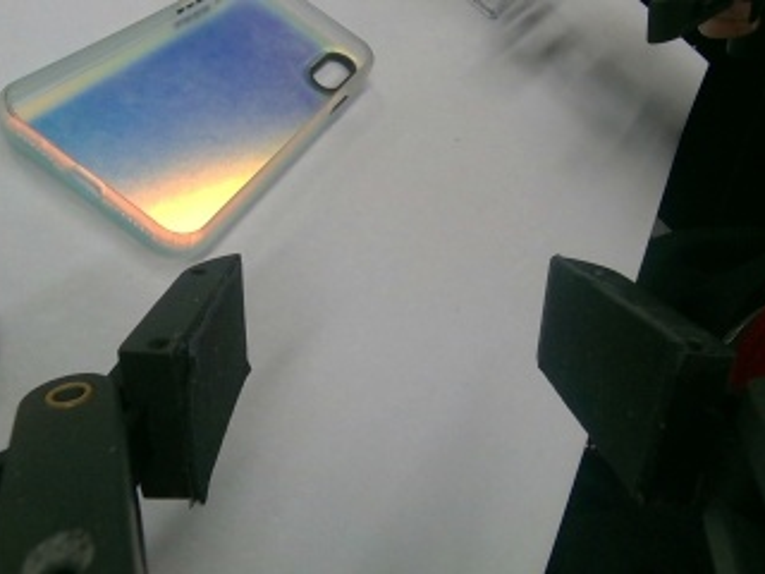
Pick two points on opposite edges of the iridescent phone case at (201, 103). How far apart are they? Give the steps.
Actual size ≈ 8.3 cm
Edges: (124, 29), (279, 179)
Apparent size = √((279 − 124)² + (179 − 29)²) = 216 px
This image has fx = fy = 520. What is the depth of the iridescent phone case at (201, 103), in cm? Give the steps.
Depth = focal length × actual size / apparent size = 520 × 8.3 / 216 = 20.0 cm
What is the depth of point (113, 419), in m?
0.065
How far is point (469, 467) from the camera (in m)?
0.172
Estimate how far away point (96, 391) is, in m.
0.070
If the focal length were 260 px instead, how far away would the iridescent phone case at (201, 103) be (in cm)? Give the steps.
Depth = focal length × actual size / apparent size = 260 × 8.3 / 216 = 10.0 cm
